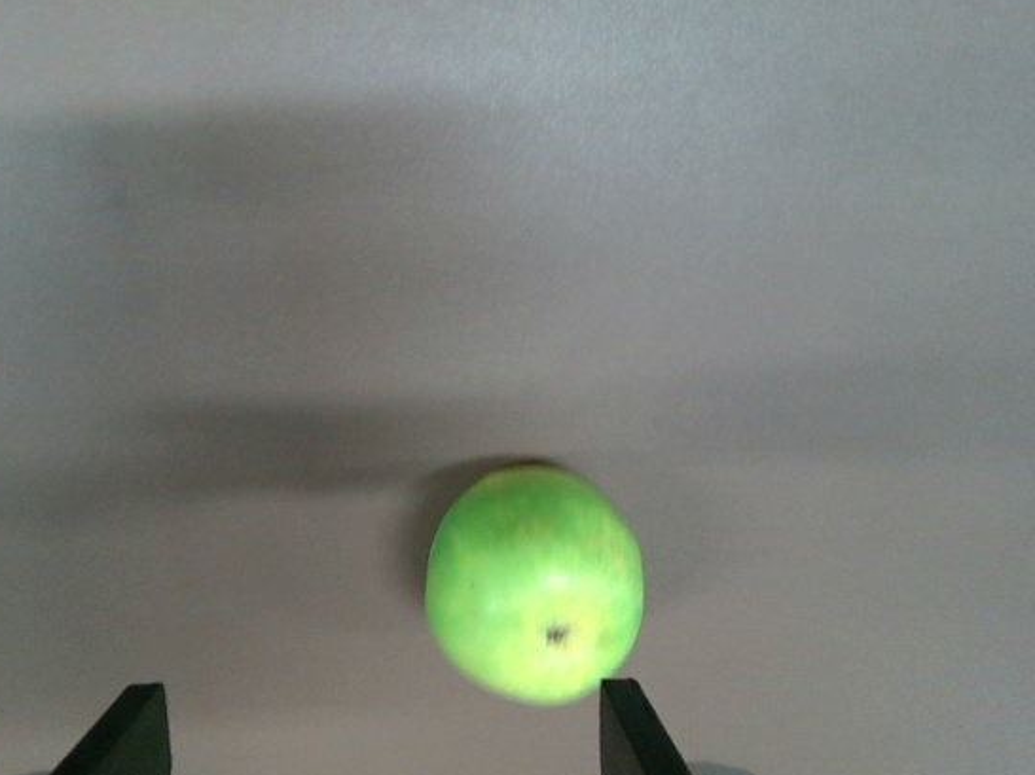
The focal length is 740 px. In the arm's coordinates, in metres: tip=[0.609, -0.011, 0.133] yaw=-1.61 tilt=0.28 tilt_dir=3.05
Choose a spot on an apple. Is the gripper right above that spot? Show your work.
Apple: at (535, 567)
Going straight down, the gripper lands at: (405, 451)
Offset right in the image ≈ 0.044 m
Offset up in the image ≈ -0.016 m
Image right, in the arm's axes = (cos(yaw), sin(yaw)) = (cos(-1.61), sin(-1.61)) = (-0.039, -0.999)
Image up, in the arm's axes = (-sin(yaw), cos(yaw)) = (0.999, -0.039)
Move = offset right * image right + offset up * image up = 0.044 * (-0.039, -0.999) + (-0.016) * (0.999, -0.039) = (-0.018, -0.043) m
New position = tip + move = (0.609, -0.011) + (-0.018, -0.043) = (0.591, -0.054) m
Distance to move = sqrt((-0.018)^2 + (-0.043)^2) = 0.047 m
Lined up (within 0.02 m)? 0.047 >= 0.02, so no
